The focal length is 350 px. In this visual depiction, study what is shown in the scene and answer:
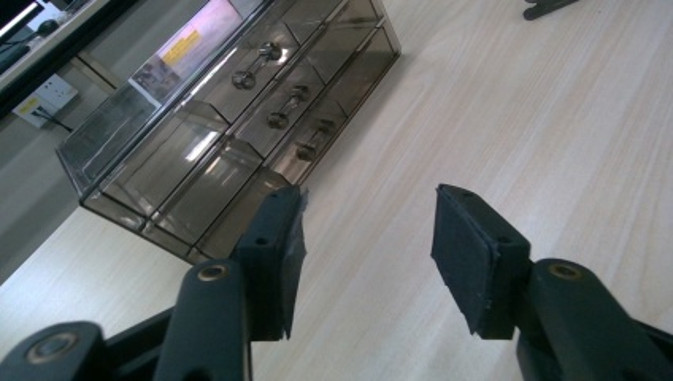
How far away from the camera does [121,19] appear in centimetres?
118.5

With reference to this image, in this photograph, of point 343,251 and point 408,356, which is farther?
point 343,251

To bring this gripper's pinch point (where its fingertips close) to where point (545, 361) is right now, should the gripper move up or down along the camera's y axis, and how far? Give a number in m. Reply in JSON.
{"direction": "down", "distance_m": 0.024}

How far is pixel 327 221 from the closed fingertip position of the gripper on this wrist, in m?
0.12

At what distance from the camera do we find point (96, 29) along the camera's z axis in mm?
1136

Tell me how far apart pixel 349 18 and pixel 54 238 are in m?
0.41

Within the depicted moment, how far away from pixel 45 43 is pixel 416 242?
4.594 feet

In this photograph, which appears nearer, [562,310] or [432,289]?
[562,310]

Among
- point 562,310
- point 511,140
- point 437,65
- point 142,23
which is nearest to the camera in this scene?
point 562,310

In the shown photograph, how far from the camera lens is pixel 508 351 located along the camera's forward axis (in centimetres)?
14.1

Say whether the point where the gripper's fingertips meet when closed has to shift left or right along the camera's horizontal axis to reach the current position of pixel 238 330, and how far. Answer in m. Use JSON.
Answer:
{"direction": "left", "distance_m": 0.025}

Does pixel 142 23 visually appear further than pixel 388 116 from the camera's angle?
Yes

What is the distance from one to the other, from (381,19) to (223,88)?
143mm

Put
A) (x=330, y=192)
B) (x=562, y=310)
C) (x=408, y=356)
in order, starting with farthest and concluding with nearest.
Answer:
(x=330, y=192), (x=408, y=356), (x=562, y=310)

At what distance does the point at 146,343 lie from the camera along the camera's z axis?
0.06 metres

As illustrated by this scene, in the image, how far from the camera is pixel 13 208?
3.945 feet

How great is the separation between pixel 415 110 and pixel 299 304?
0.504ft

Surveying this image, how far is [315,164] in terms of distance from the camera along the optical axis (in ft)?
0.86

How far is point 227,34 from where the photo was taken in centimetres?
20.4

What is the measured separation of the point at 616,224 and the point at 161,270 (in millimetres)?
297

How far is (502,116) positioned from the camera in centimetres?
20.9

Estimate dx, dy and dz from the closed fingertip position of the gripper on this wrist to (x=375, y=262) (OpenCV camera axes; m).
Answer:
(0.012, 0.033, 0.080)

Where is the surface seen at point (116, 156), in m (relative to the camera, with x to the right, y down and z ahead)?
(-0.113, -0.018, 0.175)

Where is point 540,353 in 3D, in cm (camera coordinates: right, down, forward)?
(3.8, 3.1, 6.4)

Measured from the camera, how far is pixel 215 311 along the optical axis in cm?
5.8

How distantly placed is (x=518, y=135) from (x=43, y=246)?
49.6 centimetres

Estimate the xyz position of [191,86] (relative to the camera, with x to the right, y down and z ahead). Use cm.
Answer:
(-8.0, -5.7, 18.8)
